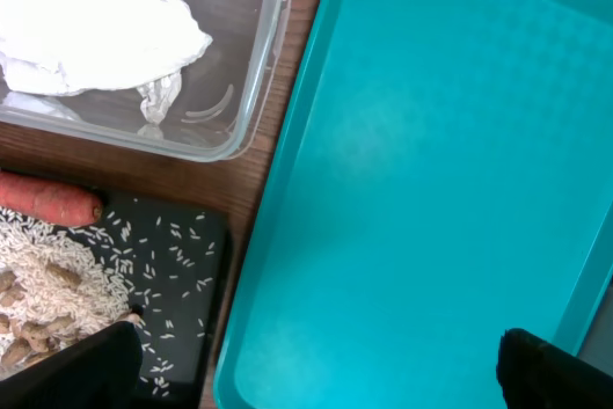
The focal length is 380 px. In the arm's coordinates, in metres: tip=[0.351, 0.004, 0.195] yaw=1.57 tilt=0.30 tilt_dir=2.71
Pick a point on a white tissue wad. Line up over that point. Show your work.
White tissue wad: pixel (71, 46)
Going straight down, the gripper lands at: (286, 207)
Error right in the image ≈ -0.127 m
Error up in the image ≈ 0.103 m
Image right, in the arm's axes = (cos(yaw), sin(yaw)) = (cos(1.57), sin(1.57)) = (0.001, 1.000)
Image up, in the arm's axes = (-sin(yaw), cos(yaw)) = (-1.000, 0.001)
Move = error right * image right + error up * image up = -0.127 * (0.001, 1.000) + 0.103 * (-1.000, 0.001) = (-0.103, -0.127) m
New position = tip + move = (0.351, 0.004) + (-0.103, -0.127) = (0.248, -0.123) m
Length of the move = sqrt((-0.103)^2 + (-0.127)^2) = 0.164 m
Already lined up (within 0.02 m)? 0.164 >= 0.02, so no
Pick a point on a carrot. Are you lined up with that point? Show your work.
Carrot: pixel (48, 201)
Going straight down, the gripper lands at: (286, 207)
Error right in the image ≈ -0.157 m
Error up in the image ≈ 0.010 m
Image right, in the arm's axes = (cos(yaw), sin(yaw)) = (cos(1.57), sin(1.57)) = (0.001, 1.000)
Image up, in the arm's axes = (-sin(yaw), cos(yaw)) = (-1.000, 0.001)
Move = error right * image right + error up * image up = -0.157 * (0.001, 1.000) + 0.010 * (-1.000, 0.001) = (-0.010, -0.157) m
New position = tip + move = (0.351, 0.004) + (-0.010, -0.157) = (0.341, -0.153) m
Length of the move = sqrt((-0.010)^2 + (-0.157)^2) = 0.157 m
Lined up (within 0.02 m)? 0.157 >= 0.02, so no
